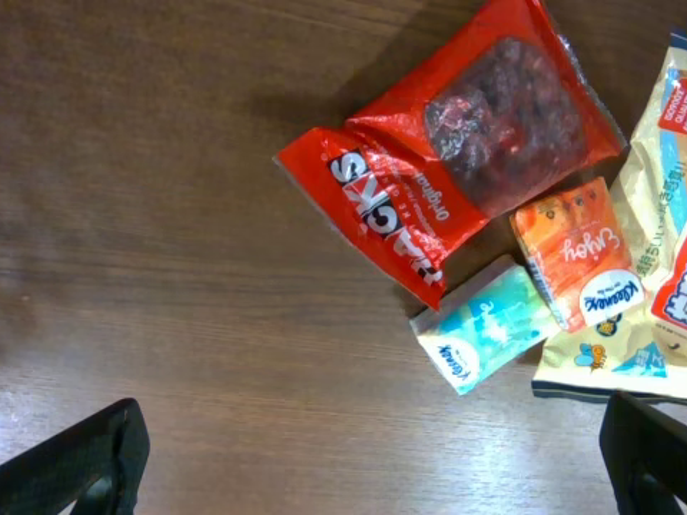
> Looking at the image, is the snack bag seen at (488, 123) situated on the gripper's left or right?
Right
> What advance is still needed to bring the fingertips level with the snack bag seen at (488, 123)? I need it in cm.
16.7 centimeters
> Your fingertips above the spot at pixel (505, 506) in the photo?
Yes
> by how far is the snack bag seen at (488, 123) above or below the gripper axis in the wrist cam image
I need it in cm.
Up: 3.0 centimeters
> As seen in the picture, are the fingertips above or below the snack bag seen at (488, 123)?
Below
